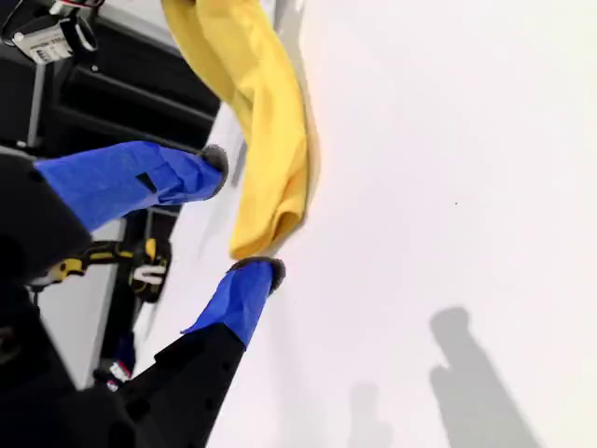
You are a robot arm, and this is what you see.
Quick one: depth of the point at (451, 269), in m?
about 0.172 metres
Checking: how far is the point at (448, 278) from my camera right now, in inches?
about 6.8 inches
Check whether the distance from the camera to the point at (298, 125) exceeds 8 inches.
yes
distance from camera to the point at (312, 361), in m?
about 0.245 metres
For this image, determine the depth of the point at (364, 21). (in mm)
about 290 millimetres
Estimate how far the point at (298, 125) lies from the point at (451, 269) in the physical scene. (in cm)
about 17.5 centimetres
